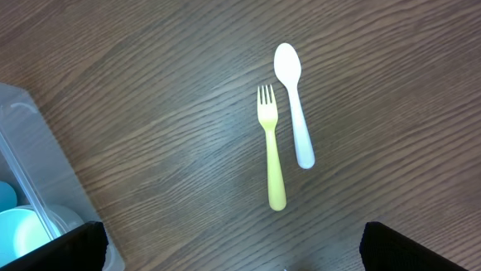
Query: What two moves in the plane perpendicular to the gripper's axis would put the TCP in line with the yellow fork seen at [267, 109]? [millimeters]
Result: 48 mm right; 39 mm down.
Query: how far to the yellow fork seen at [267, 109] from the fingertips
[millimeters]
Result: About 267 mm.
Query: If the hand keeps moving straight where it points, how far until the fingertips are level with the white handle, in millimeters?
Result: About 239 mm.
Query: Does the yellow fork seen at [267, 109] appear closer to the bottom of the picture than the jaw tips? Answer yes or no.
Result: No.
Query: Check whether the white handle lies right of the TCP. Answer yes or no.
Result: Yes.
